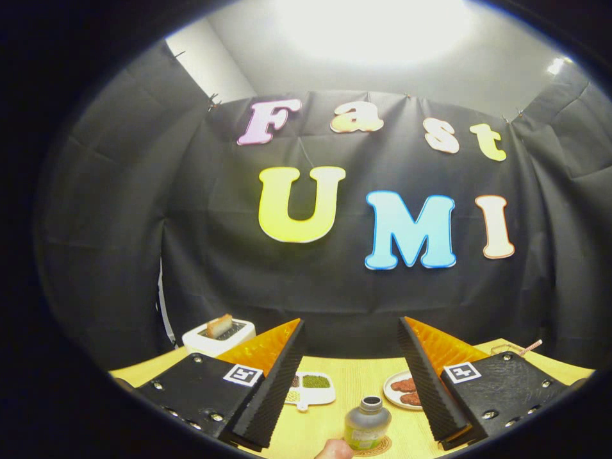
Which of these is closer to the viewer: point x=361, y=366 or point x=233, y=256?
point x=361, y=366
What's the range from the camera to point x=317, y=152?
72.8 cm
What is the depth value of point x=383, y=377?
38.9 cm
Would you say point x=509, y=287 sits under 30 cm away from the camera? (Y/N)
N
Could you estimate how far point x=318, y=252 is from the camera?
64.1 cm
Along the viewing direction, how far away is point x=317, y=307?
61.1 cm
